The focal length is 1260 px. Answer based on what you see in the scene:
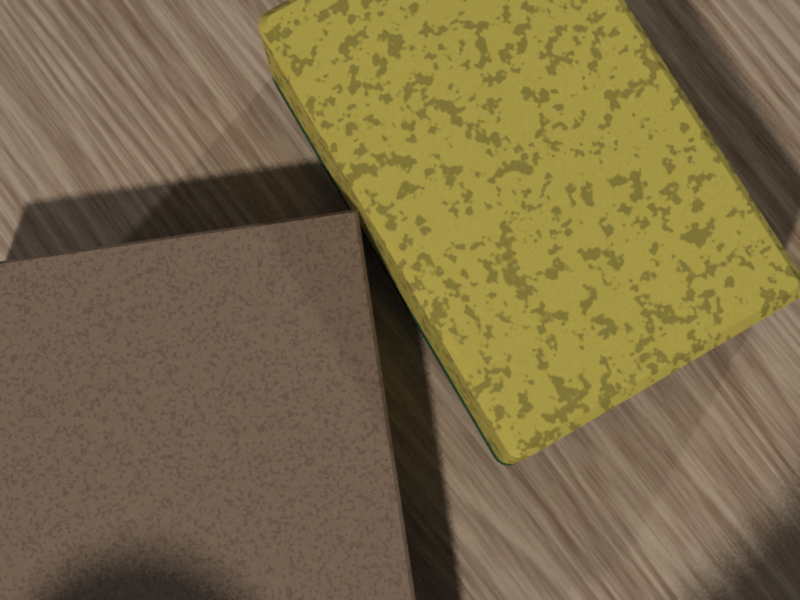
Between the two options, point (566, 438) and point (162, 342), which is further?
point (566, 438)

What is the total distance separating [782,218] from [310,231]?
114mm

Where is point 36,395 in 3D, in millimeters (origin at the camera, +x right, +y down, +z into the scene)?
(-78, 20, 269)

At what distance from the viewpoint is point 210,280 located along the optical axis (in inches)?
10.76

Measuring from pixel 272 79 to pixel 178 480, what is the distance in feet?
0.33

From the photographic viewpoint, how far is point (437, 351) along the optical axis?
282 mm

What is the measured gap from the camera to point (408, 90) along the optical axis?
10.56 inches

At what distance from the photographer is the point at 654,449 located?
292mm

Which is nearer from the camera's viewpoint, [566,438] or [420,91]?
[420,91]

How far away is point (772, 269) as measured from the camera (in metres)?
0.26

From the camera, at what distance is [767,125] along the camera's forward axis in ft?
1.00

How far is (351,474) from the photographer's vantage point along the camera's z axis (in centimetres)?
26.6

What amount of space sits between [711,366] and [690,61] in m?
0.07

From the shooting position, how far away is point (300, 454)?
267 millimetres

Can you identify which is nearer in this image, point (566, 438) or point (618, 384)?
point (618, 384)

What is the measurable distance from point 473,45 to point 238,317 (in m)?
0.08

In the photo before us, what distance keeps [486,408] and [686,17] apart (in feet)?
0.39

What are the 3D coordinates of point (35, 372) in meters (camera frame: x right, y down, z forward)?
(-0.078, 0.016, 0.270)

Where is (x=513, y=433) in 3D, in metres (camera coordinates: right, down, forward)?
(0.023, 0.027, 0.256)

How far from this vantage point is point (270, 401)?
26.9 centimetres

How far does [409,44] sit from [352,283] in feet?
0.17
